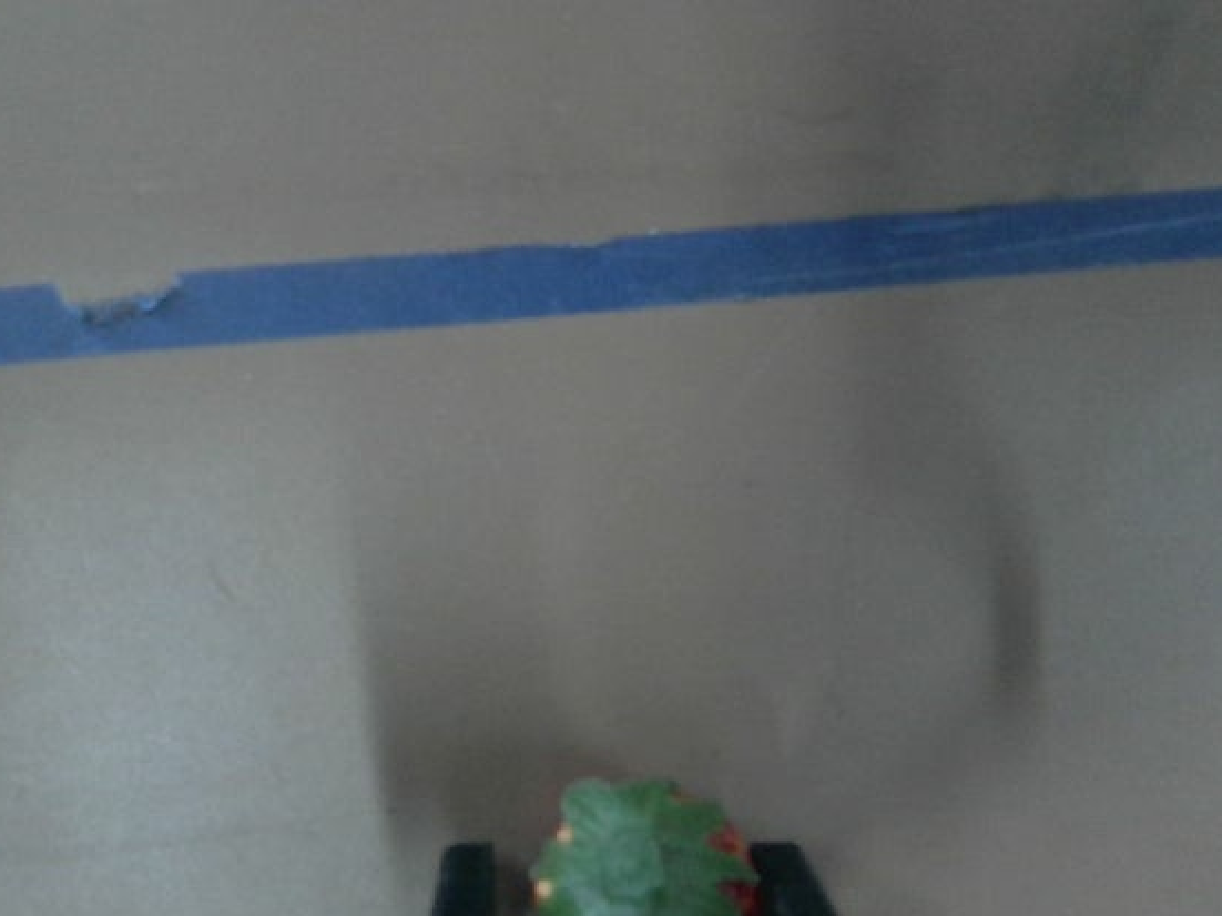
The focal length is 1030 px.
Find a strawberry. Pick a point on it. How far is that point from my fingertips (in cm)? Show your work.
Where the fingertips would meet: at (620, 906), depth ≈ 16.0 cm
Strawberry: at (644, 881), depth ≈ 13.4 cm
Forward = object depth − fingertip depth = 13.4 − 16.0 = -2.6 cm
Right of the fingertips ≈ 0.1 cm
Down from the fingertips ≈ -1.3 cm
Straight-line distance = √(forward² + right² + down²) = √((-2.6)² + 0.1² + (-1.3)²) = 2.9 cm
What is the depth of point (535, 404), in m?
0.14
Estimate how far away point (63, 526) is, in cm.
14.3
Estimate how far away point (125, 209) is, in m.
0.14
